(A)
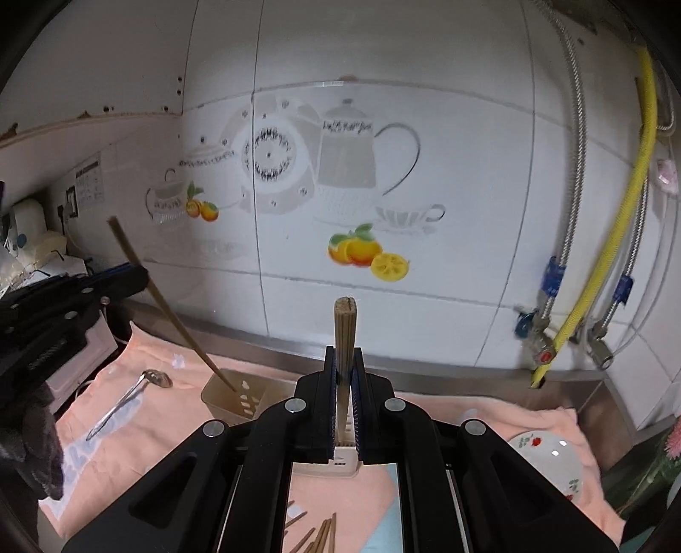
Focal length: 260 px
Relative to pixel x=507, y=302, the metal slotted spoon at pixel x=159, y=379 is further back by 106 millimeters.
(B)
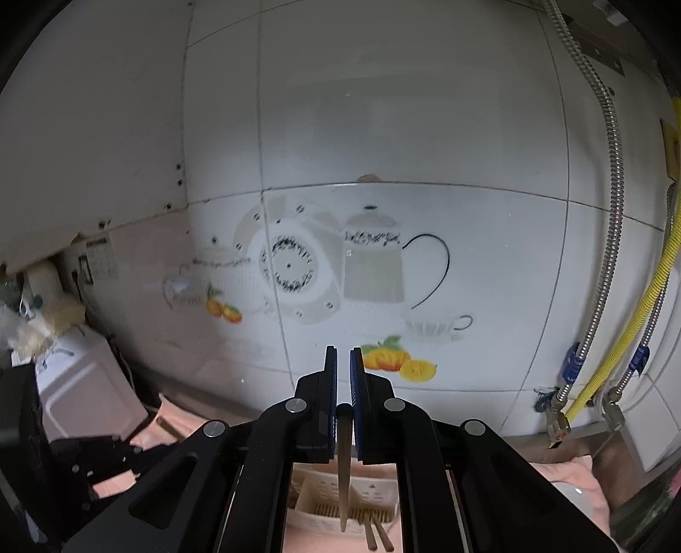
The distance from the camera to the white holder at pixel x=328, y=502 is 316 millimeters.
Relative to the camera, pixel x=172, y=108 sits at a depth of 237 millimeters.
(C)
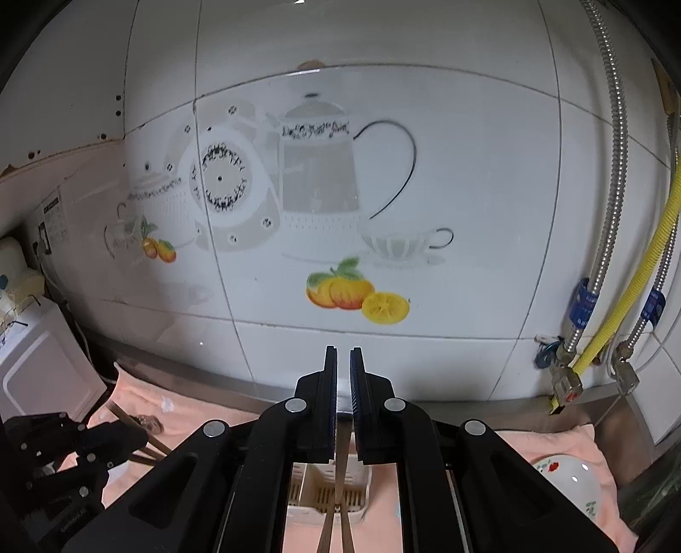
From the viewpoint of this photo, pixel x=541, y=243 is 184 millimeters away.
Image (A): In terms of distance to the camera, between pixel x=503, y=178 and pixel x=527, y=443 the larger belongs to pixel x=527, y=443.
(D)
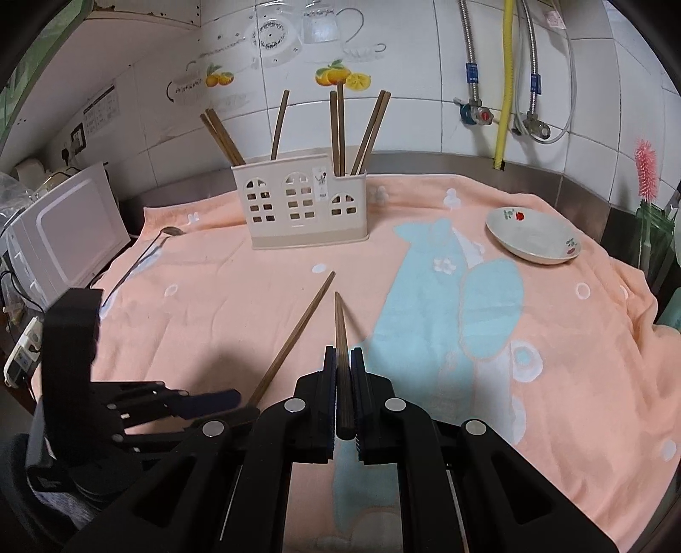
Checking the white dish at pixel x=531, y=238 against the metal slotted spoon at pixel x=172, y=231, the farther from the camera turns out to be the metal slotted spoon.
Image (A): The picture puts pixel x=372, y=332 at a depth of 362 millimeters.
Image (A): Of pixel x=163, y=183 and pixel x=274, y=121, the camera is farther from pixel x=163, y=183.
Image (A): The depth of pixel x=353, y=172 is 267 millimeters.
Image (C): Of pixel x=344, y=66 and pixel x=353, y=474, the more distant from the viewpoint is pixel x=353, y=474.
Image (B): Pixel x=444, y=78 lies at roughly 172 millimeters from the camera.
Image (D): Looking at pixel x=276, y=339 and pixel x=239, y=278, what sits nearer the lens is pixel x=276, y=339.
